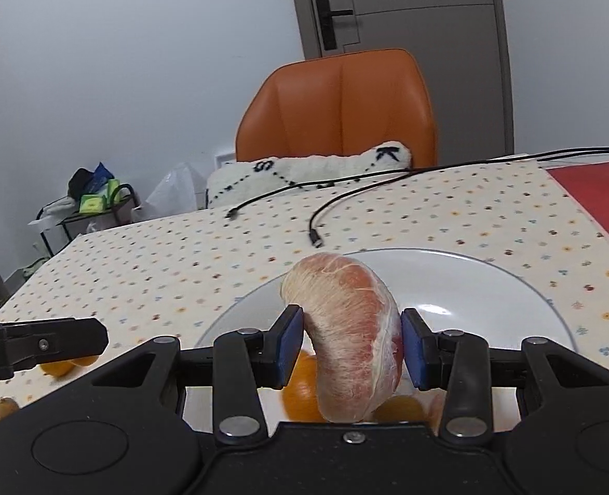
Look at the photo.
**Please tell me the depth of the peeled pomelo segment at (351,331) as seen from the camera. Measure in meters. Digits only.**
0.124

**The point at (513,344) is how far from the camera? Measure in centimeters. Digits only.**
18.7

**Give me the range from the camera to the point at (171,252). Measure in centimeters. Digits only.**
44.5

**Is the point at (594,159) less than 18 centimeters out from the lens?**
no

